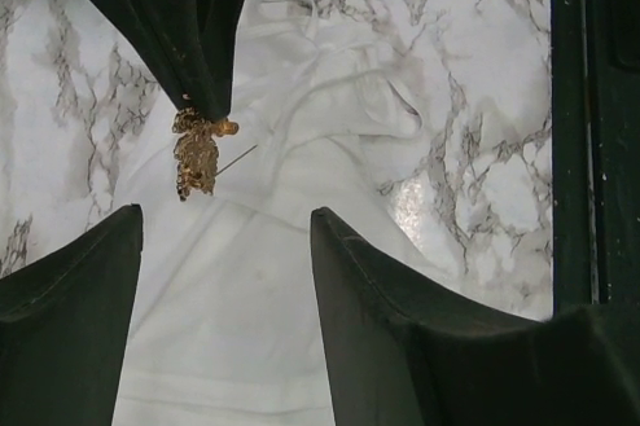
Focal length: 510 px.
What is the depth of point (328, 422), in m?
0.324
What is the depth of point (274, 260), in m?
0.353
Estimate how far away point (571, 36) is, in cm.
42.8
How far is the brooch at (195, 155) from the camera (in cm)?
16.0
